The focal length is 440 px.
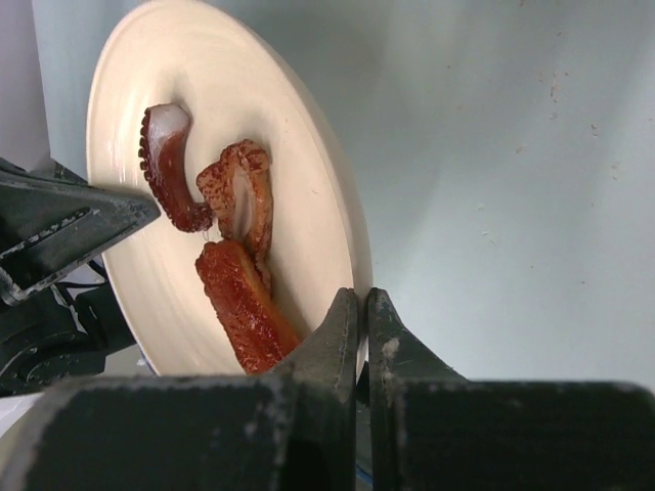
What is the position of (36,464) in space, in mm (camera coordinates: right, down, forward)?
(-20, 15, 33)

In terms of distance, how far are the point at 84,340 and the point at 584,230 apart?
378 millimetres

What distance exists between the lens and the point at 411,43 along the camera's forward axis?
0.22 metres

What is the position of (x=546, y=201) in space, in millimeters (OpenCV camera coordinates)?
(100, -20, 192)

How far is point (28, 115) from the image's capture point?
0.59 m

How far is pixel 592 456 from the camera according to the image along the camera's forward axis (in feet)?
0.10

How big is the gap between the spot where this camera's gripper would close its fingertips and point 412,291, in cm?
11.2

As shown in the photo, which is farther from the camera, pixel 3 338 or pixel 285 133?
pixel 3 338

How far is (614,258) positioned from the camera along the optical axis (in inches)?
7.02

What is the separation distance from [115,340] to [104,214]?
0.635 feet

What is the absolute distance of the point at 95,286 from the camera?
0.43 meters

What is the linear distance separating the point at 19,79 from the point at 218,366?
534mm

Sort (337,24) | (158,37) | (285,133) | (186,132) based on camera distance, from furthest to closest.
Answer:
1. (337,24)
2. (186,132)
3. (158,37)
4. (285,133)

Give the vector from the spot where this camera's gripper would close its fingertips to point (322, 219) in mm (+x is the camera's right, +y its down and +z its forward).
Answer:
(-14, -27, 12)

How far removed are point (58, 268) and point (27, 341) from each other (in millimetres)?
131

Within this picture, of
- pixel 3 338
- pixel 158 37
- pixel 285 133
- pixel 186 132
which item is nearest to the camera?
pixel 285 133

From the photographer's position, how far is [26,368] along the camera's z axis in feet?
1.12

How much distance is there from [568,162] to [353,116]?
0.12 m

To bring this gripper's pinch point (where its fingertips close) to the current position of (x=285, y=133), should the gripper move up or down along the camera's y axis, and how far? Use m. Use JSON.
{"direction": "up", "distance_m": 0.059}

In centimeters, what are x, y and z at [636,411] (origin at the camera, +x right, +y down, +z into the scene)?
(2.3, 1.2, 3.1)

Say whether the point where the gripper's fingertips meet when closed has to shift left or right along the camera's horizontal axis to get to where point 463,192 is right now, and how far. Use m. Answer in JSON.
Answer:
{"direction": "right", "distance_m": 0.056}

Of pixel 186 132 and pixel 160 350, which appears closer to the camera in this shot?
pixel 186 132

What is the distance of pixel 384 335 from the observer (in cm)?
9.9

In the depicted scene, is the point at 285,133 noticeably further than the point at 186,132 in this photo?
No

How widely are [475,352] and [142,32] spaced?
21.9cm

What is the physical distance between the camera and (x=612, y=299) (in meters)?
0.18

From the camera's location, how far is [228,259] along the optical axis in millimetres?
178
